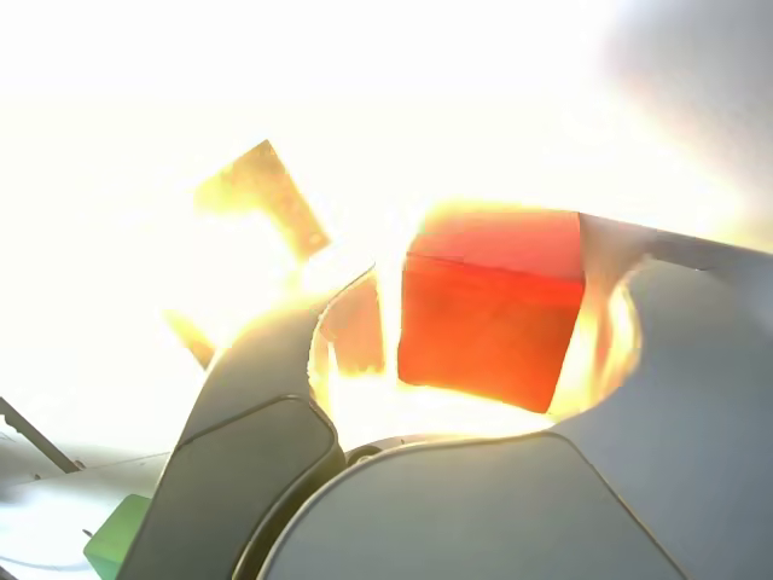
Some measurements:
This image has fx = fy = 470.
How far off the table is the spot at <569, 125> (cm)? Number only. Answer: 0.0
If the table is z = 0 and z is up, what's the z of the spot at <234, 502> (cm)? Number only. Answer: 10.2
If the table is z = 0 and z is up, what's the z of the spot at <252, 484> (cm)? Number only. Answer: 9.9
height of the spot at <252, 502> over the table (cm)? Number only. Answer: 10.2
